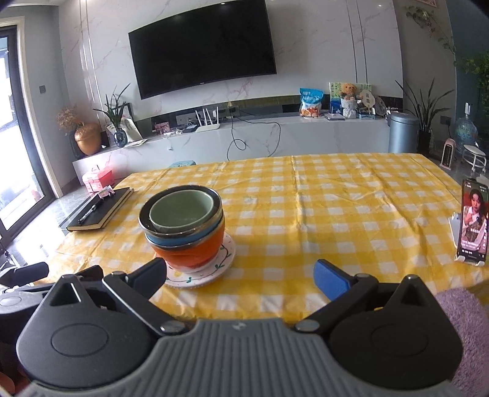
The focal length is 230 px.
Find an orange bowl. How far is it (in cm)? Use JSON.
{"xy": [189, 259], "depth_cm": 30.6}
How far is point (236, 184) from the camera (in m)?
0.594
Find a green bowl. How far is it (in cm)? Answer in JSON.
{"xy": [179, 211], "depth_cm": 34.3}
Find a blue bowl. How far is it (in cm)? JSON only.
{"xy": [174, 242], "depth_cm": 28.2}
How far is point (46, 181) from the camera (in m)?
1.811
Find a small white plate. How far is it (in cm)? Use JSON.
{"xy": [216, 266], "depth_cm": 33.8}
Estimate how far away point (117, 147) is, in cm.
186.8
